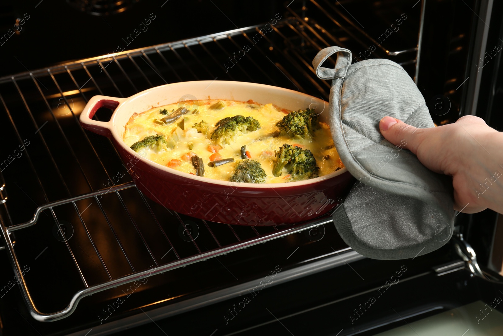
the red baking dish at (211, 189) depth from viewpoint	65.7 centimetres
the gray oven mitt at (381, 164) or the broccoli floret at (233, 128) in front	the gray oven mitt
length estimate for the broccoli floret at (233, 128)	5.1 centimetres
